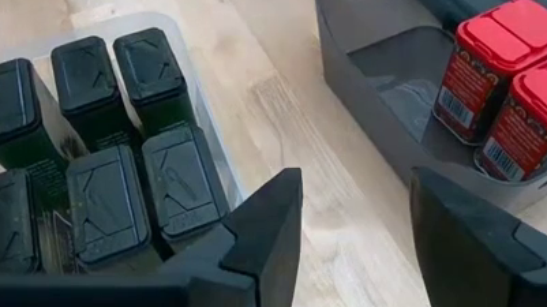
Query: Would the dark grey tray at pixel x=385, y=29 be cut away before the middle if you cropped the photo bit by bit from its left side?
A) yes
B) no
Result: B
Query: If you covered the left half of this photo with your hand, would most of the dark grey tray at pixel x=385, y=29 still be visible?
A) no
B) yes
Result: B
